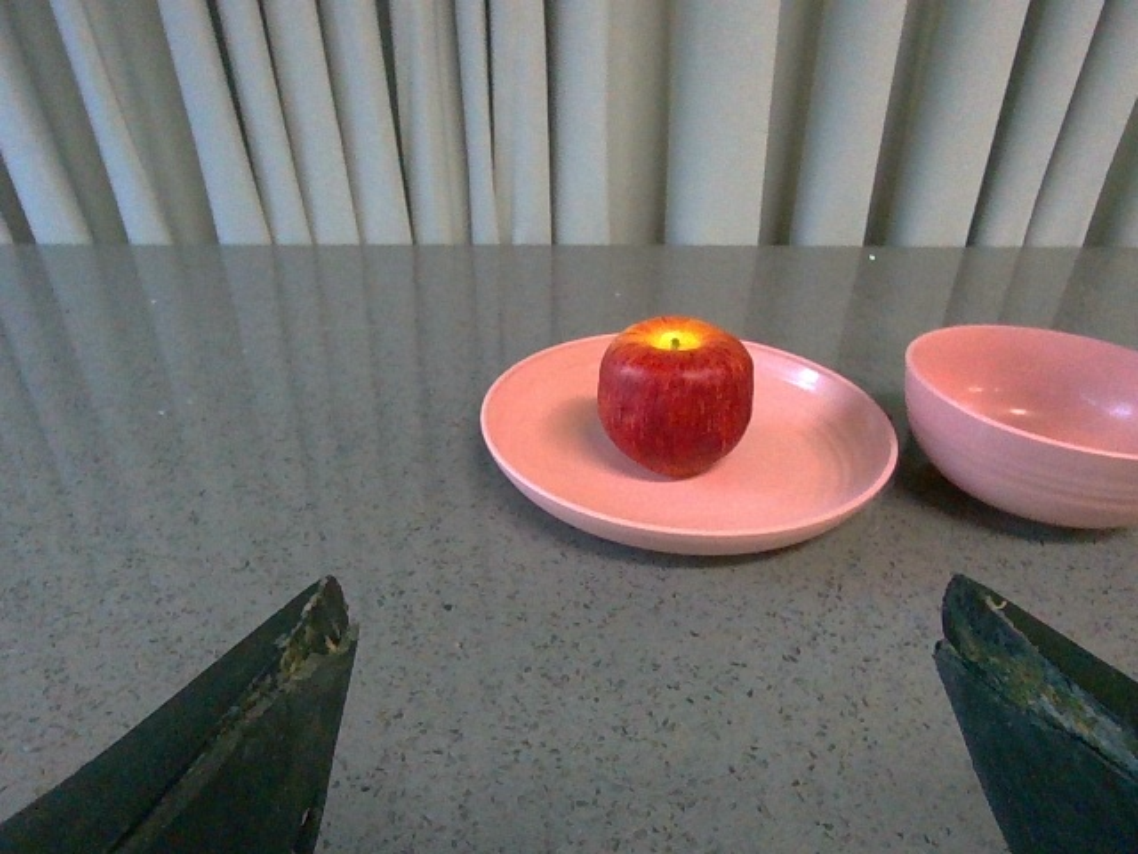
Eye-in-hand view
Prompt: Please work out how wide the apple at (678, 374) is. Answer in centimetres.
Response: 6.8 centimetres.

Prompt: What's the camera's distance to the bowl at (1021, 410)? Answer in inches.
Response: 14.7 inches.

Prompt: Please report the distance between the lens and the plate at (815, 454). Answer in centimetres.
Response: 34.9 centimetres.

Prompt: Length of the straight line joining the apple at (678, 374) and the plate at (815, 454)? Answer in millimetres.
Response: 98 millimetres.

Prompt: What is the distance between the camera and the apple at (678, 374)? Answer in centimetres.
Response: 29.7 centimetres.

